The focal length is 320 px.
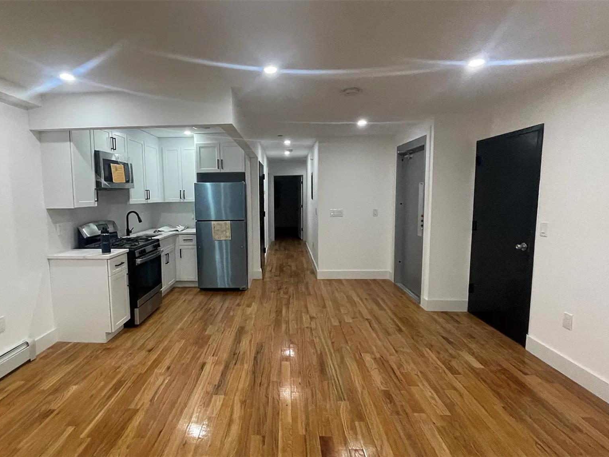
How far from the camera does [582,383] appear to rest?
8.54 feet

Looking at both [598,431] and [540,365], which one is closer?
[598,431]

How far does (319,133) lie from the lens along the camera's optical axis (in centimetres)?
476

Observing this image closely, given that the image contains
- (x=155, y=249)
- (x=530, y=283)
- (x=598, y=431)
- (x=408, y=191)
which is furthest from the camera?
(x=408, y=191)

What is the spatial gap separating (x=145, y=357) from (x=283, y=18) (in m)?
2.77

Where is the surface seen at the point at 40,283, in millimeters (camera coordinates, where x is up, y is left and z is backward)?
(-516, 2481, -2719)

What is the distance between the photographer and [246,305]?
13.4ft

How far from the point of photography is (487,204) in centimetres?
368

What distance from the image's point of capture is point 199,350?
9.38 feet

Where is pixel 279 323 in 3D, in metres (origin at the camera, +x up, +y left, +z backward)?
(-1.05, 0.30, -3.54)

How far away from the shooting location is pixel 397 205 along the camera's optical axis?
5.11 m

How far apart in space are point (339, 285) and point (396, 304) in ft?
3.49

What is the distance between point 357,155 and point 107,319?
412 cm

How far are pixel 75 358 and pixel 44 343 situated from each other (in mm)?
434

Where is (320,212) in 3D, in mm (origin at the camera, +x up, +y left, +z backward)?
(255, -222, -5302)

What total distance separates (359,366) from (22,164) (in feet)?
11.1

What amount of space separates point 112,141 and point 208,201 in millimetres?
1408

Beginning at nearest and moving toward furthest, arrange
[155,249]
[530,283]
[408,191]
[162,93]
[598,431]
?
[598,431], [162,93], [530,283], [155,249], [408,191]

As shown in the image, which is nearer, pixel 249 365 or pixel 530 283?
pixel 249 365

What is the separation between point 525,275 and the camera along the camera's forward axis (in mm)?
3177

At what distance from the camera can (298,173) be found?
978cm

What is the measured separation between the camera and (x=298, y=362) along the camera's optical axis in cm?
273

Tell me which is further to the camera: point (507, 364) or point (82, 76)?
point (507, 364)
